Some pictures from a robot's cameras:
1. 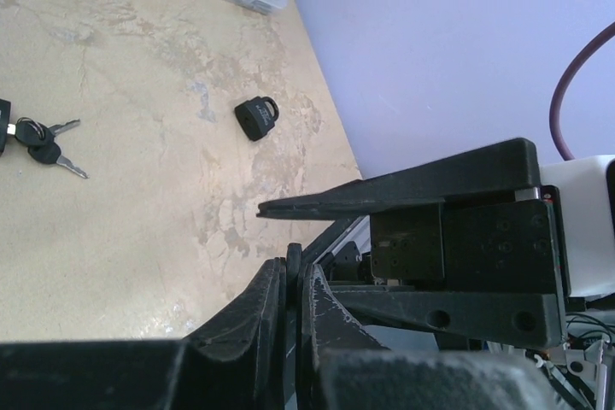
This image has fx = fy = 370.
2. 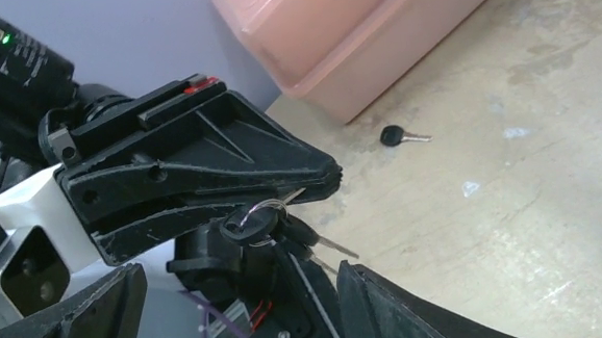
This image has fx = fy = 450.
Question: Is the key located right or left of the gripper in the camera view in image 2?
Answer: Right.

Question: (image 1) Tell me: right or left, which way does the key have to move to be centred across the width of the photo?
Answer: Right.

